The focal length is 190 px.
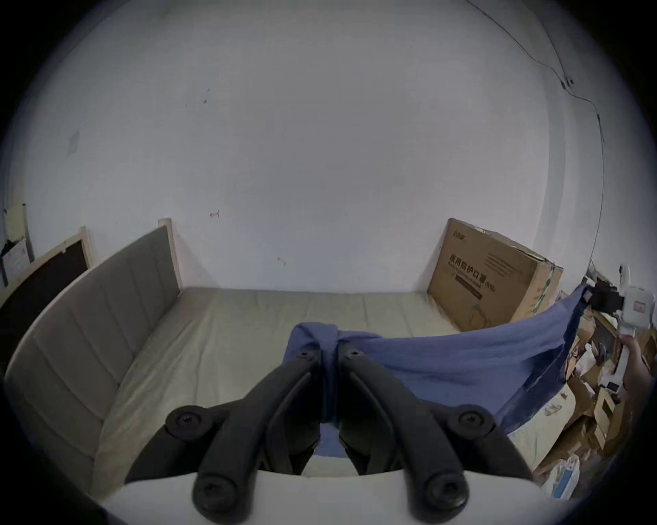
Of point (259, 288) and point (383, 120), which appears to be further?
point (259, 288)

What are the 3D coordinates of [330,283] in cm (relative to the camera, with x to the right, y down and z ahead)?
(1.1, 11.1, 104.6)

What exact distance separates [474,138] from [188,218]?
1661 millimetres

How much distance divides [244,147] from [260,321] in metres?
0.768

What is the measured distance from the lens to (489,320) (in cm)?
68.4

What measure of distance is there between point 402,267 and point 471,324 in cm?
50.6

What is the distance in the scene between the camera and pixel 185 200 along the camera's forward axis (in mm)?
747

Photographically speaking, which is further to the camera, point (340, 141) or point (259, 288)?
point (259, 288)

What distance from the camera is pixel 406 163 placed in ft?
2.742

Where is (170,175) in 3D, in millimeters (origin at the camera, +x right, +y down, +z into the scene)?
(-768, -430, 675)

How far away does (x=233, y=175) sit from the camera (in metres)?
0.750

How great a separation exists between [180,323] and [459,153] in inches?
65.48

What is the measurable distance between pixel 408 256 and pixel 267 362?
0.892 meters

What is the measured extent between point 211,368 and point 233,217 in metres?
0.651

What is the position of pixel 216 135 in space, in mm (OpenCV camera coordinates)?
(-504, -575, 651)

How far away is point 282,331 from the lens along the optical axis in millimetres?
746

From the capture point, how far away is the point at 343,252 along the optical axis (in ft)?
3.225

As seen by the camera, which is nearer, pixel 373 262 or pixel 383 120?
pixel 383 120

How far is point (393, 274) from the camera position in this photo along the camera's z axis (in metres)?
1.085

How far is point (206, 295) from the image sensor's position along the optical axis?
87.6 centimetres

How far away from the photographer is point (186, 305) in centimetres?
77.4
